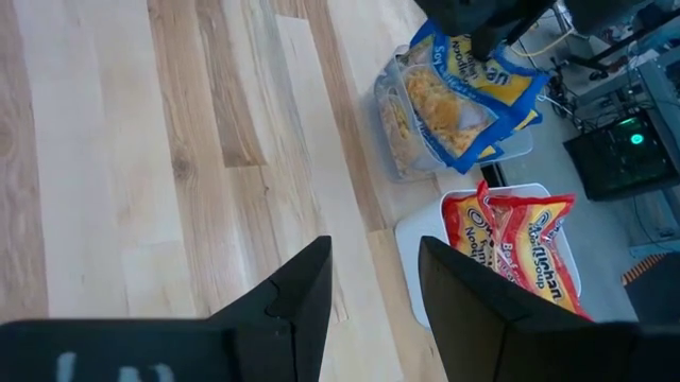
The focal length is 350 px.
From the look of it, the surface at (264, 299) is 6 cm from the camera.
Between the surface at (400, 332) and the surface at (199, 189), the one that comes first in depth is the surface at (199, 189).
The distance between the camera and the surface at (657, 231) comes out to 241 cm.
